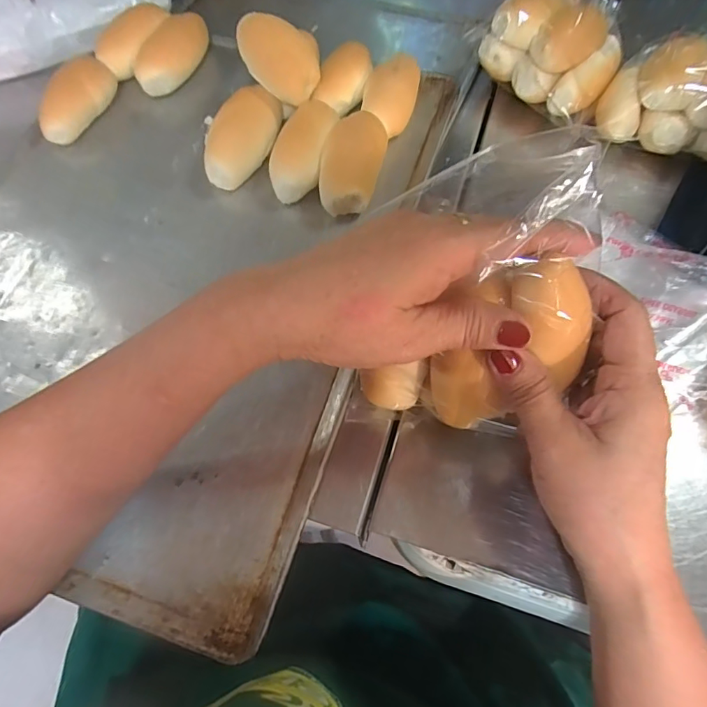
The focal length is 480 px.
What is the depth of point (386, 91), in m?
0.373
